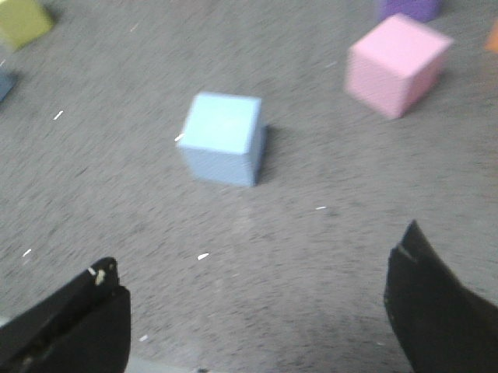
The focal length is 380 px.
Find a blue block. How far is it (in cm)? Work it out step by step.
Position in the image: (222, 143)
Opposite edges: (215, 181), (228, 94)
Apparent span = √((228 − 215)² + (181 − 94)²) = 88 px
Actual span ≈ 8.0 cm
Distance from the camera = focal length × actual span / apparent span = 380 × 8.0 / 88 = 34.5 cm
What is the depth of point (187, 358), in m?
0.295
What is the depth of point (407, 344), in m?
0.102
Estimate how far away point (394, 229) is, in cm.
32.7
